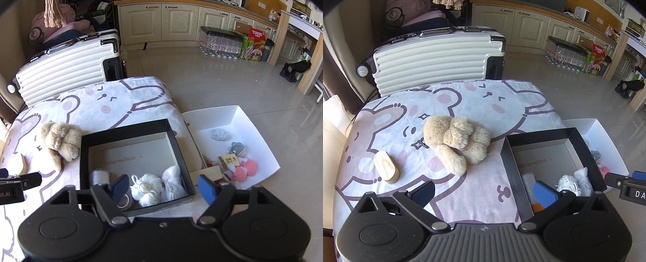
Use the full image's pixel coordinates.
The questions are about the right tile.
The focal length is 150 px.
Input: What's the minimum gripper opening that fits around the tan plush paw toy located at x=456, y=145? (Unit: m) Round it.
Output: 0.12 meters.
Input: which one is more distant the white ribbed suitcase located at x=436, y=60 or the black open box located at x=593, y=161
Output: The white ribbed suitcase.
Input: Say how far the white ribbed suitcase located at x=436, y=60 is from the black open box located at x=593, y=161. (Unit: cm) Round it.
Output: 54 centimeters.
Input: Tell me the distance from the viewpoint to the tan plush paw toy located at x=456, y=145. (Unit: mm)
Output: 295 millimeters.
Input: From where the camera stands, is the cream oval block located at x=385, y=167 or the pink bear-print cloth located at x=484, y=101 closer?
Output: The cream oval block.
